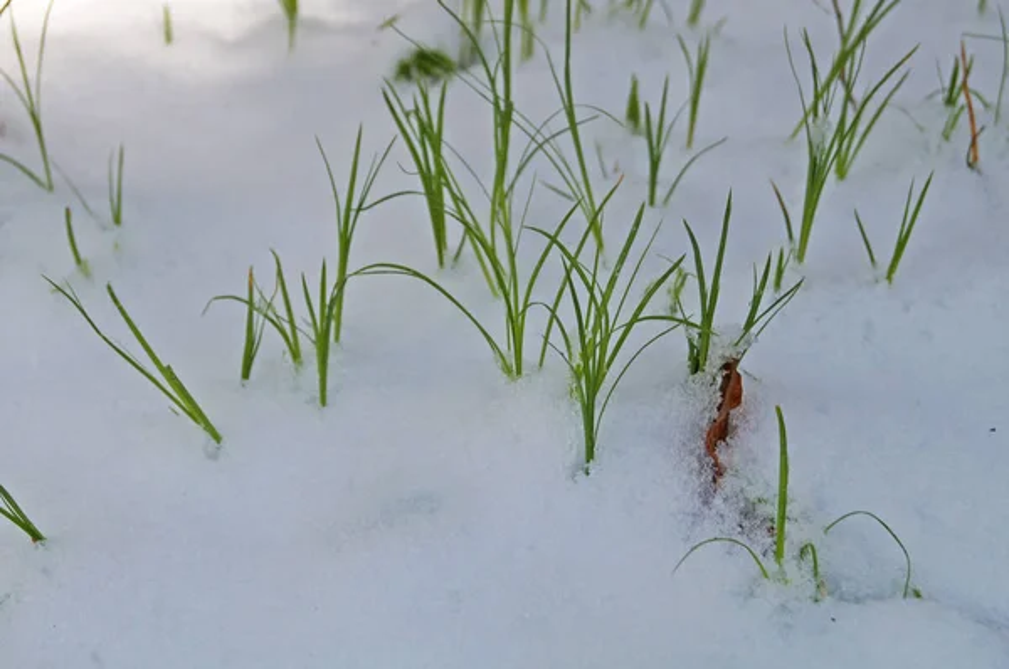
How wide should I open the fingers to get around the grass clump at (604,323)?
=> 1.9 inches.
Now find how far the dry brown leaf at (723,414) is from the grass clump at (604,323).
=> 2.1 inches.
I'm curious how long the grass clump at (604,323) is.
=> 3.8 inches.
